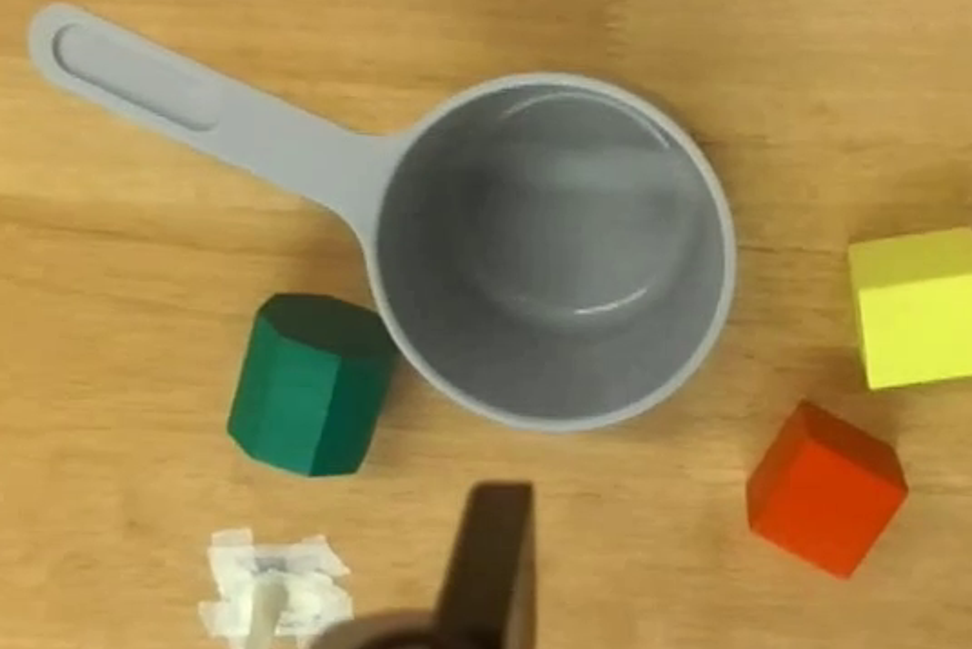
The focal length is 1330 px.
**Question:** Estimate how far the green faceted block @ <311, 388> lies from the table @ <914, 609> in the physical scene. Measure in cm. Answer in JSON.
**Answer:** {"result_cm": 19.0}

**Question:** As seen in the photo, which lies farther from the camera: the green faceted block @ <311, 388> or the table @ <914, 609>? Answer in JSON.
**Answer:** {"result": "table"}

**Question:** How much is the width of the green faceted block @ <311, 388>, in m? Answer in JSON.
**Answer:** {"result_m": 0.038}

